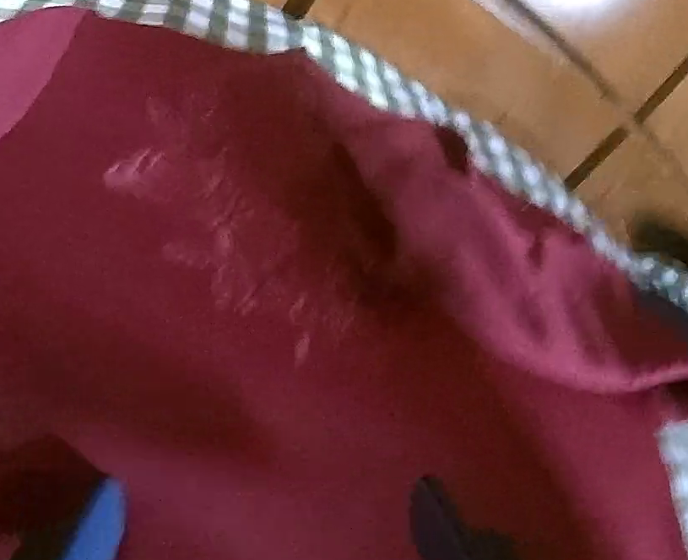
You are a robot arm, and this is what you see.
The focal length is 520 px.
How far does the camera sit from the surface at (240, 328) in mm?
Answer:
159
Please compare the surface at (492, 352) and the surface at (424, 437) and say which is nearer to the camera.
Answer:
surface at (424, 437)
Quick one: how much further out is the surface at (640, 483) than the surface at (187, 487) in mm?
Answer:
121
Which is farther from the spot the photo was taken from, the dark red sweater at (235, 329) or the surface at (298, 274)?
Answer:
surface at (298, 274)
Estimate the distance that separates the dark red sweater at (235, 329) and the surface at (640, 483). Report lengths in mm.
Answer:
236
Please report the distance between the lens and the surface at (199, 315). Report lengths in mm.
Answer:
153
